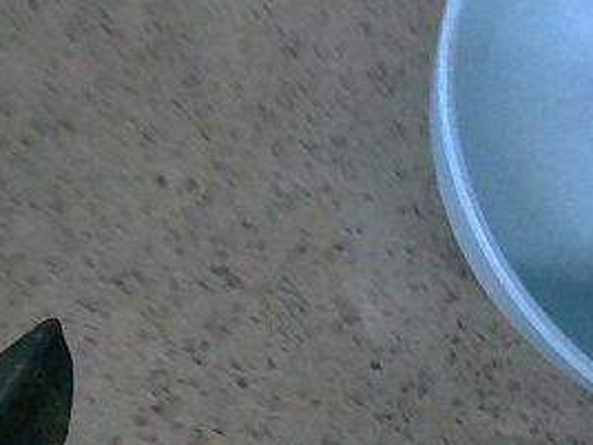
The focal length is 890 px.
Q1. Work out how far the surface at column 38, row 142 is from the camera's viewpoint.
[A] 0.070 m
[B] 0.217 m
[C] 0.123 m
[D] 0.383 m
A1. B

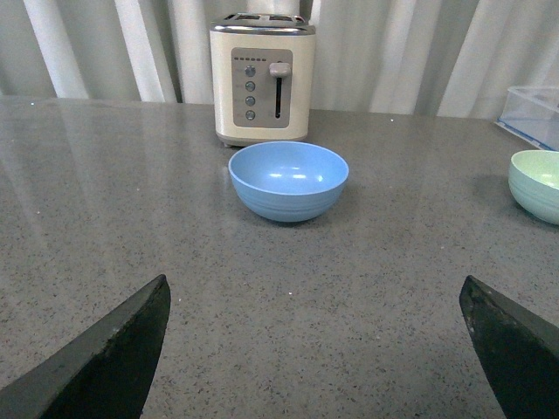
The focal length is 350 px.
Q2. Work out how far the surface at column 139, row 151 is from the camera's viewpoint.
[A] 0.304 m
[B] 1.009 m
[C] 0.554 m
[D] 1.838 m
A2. C

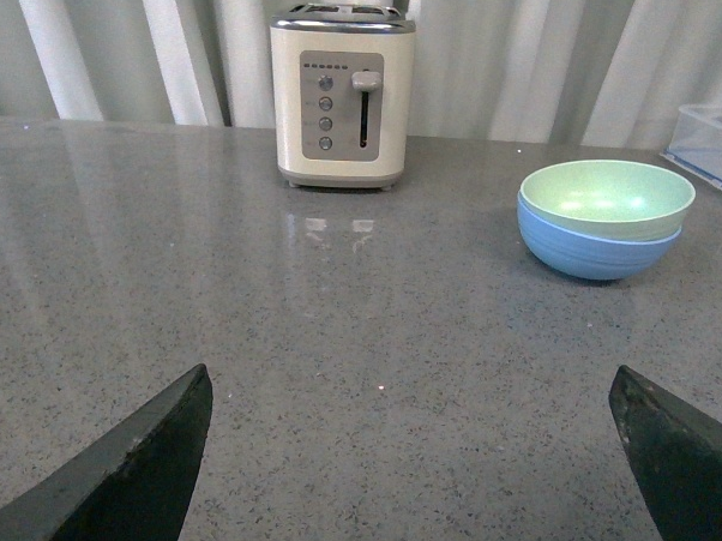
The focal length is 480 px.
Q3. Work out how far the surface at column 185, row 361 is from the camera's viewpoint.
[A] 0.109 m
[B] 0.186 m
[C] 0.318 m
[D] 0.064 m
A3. C

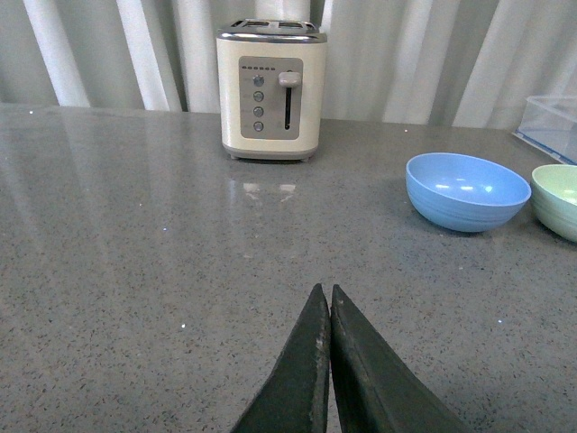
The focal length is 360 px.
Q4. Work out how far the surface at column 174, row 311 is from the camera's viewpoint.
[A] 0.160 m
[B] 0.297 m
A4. B

